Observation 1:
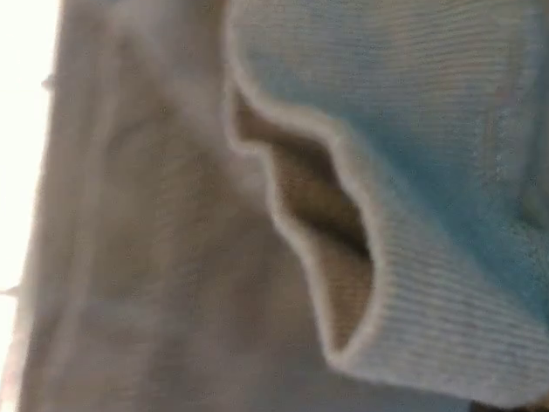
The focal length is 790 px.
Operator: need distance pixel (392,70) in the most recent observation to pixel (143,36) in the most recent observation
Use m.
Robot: 0.044m
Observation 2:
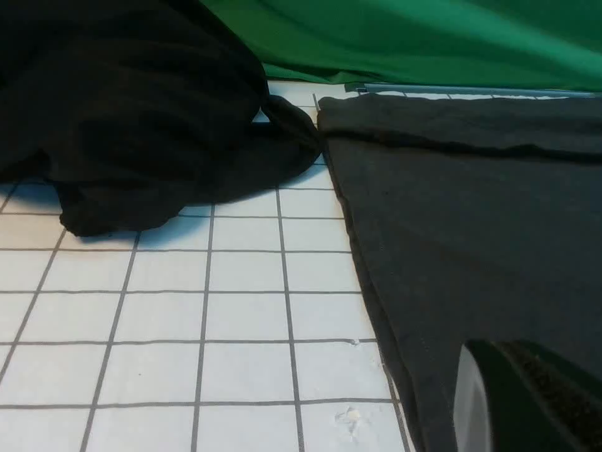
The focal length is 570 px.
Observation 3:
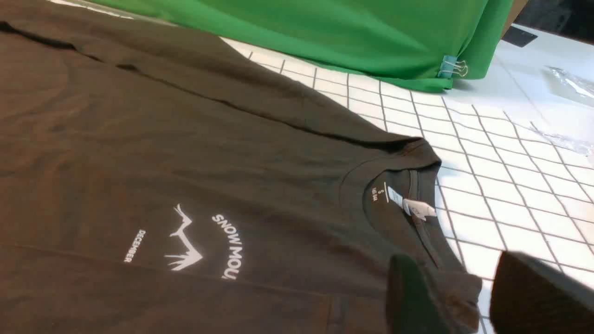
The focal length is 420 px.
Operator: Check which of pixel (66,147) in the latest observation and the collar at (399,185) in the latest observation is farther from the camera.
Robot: The collar at (399,185) in the latest observation
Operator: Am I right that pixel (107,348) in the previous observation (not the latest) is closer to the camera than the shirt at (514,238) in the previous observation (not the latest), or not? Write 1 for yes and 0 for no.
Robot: 1
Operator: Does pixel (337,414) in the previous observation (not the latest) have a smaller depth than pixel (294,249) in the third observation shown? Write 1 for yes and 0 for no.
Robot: 1
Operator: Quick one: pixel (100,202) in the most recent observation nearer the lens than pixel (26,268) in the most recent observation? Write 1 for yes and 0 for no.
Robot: 0
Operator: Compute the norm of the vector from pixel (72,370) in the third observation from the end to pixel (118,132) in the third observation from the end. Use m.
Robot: 0.046m
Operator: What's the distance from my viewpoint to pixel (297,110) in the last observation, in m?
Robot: 0.500m
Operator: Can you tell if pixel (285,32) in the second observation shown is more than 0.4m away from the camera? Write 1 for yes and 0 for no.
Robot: 1
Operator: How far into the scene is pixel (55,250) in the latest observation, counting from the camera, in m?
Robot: 0.272m
